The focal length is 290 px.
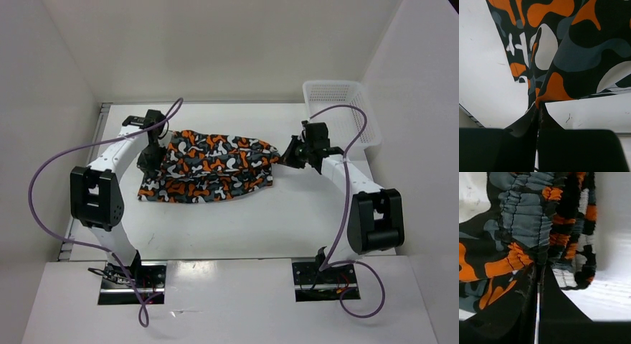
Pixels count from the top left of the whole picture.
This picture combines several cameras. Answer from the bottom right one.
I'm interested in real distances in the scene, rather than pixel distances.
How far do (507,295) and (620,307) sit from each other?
16.9cm

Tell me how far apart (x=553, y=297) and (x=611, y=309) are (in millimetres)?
168

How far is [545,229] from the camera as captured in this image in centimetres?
14.5

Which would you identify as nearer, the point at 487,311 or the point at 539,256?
the point at 487,311

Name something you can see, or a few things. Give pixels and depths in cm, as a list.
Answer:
- gathered elastic waistband [531,201]: 15.0 cm

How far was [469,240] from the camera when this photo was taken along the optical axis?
0.196m

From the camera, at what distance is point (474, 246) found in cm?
19.4

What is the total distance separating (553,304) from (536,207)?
7.0 centimetres

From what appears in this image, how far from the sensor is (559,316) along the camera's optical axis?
0.082 metres

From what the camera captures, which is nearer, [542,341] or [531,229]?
[542,341]

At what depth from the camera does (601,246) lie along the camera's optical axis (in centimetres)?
23.8

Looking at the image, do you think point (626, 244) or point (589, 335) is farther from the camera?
point (626, 244)

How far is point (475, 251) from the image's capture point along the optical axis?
0.635 feet

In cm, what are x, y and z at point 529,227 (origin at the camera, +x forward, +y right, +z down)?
(14.7, -0.8, -1.6)

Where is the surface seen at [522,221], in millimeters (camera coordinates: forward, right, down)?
(149, -12, -19)

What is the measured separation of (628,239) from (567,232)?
0.075 meters

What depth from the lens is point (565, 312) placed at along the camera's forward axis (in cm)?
8.4

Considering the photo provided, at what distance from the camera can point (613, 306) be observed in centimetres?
25.1
